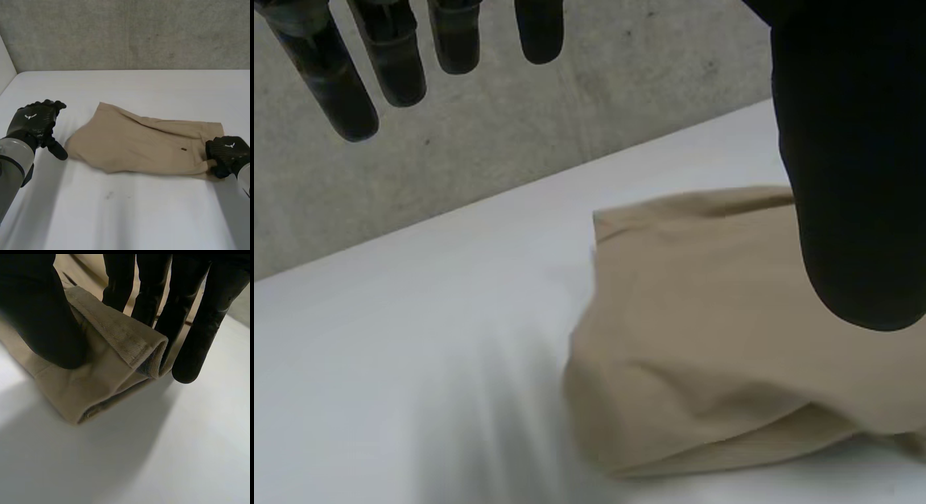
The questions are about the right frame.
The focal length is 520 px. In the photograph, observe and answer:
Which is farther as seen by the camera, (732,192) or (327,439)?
(732,192)

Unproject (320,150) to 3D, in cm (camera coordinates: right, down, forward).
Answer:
(-34.6, -13.0, 64.4)

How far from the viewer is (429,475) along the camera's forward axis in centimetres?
30.3

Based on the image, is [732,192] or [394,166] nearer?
[732,192]

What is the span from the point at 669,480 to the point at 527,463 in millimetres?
81

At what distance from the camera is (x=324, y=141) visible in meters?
0.641

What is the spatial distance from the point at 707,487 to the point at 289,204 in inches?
24.63

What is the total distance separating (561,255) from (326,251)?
379mm

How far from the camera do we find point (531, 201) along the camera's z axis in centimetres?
67.2

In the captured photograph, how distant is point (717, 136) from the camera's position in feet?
2.317

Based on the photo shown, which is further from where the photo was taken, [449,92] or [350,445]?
[449,92]

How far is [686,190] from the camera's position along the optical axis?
1.821 feet

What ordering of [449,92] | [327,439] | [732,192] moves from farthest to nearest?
[449,92]
[732,192]
[327,439]

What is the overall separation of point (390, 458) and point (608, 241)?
258 millimetres

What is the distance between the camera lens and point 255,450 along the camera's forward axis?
1.180ft

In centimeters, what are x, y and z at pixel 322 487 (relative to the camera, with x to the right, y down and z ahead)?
(-16.9, 14.9, 31.3)

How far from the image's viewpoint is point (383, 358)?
0.429 m

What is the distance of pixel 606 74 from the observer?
2.381ft

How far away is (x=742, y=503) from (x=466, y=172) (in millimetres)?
571

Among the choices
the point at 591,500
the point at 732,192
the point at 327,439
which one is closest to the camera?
the point at 591,500

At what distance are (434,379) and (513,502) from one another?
0.139m

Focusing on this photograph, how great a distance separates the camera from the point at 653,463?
27.2 cm

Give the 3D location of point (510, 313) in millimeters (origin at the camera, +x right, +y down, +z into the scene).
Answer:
(-68, 52, 439)
